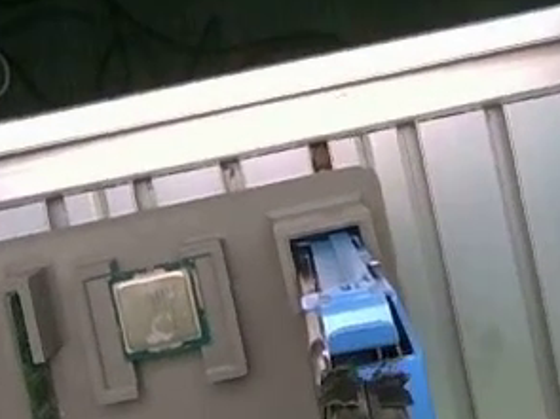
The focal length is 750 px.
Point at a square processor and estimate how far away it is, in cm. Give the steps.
Location: (158, 304)
Endpoints: (150, 271), (167, 351)
Size in the image = √((167 − 150)² + (351 − 271)²) = 82 px
True size ≈ 3.4 cm
Depth = focal length × true size ÷ size in the image = 750 × 3.4 ÷ 82 = 31.1 cm
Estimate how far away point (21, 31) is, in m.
1.15
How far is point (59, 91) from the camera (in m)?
1.15
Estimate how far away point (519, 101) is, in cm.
33.3
